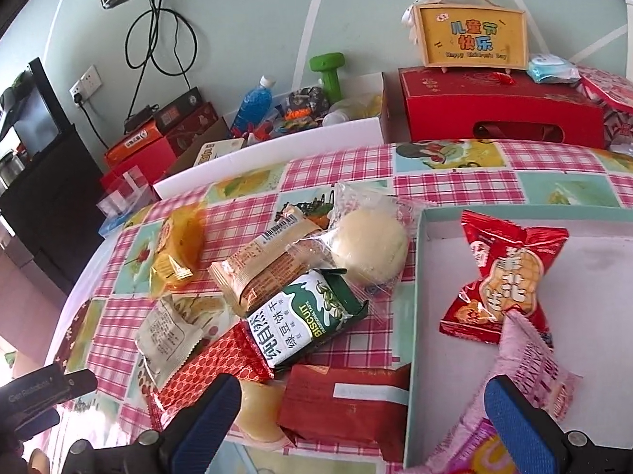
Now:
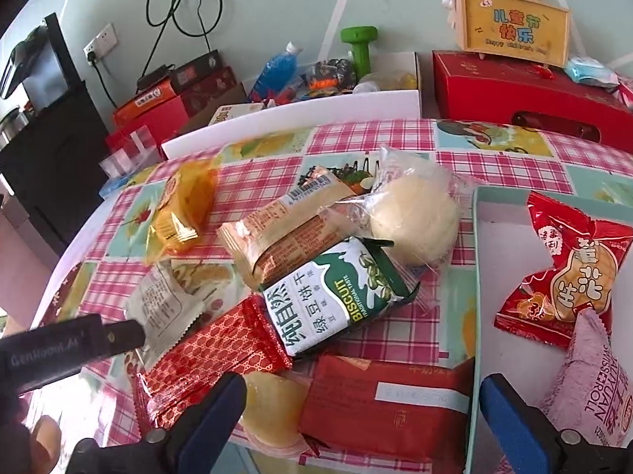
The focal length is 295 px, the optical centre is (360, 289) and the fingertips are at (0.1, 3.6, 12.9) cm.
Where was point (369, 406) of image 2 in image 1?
[328, 402]
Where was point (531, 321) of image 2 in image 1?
[471, 325]
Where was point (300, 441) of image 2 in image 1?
[282, 435]
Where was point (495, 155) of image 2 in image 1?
[448, 173]
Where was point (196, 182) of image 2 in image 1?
[187, 225]
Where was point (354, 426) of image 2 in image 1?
[318, 419]
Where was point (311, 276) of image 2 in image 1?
[282, 303]
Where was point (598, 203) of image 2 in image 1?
[544, 207]
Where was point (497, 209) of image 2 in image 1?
[446, 227]
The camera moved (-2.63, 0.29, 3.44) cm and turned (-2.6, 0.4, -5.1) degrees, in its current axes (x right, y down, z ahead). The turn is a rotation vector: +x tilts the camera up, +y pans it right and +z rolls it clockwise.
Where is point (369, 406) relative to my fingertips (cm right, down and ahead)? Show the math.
Match in image 1: (328, 402)
Lens distortion: small
With the camera's turn undone = (328, 402) rotated by (2.6, -0.4, 5.1) degrees = (317, 384)
Disparity in x = 317 - 369 = -52 px
Pixels from centre = 317 - 360 = -43 px
Depth = (focal length * move right - pixels from centre * move ahead) / disparity = (295 * (-2.63) - (-43) * 3.44) / (-52) = (-775.85 - (-147.92)) / (-52) = -627.93 / (-52) = 12.1 cm
Right of the camera ~ 0.4 cm
Down from the camera ~ 5.1 cm
Offset = (right, down, depth) - fingertips = (0.4, 5.1, 12.1) - (0.1, 3.6, 12.9) = (0.3, 1.5, -0.8) cm
If I closed now, would that point be between the fingertips? maybe
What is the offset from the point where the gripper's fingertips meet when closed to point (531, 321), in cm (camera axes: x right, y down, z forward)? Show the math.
Match in image 1: (471, 325)
Lens distortion: too large to triangulate
Depth ~ 13.5 cm
Right of the camera ~ 8.9 cm
Down from the camera ~ 1.7 cm
Offset = (right, down, depth) - fingertips = (8.9, 1.7, 13.5) - (0.1, 3.6, 12.9) = (8.8, -1.9, 0.6) cm
If I closed now, would that point be between the fingertips? no
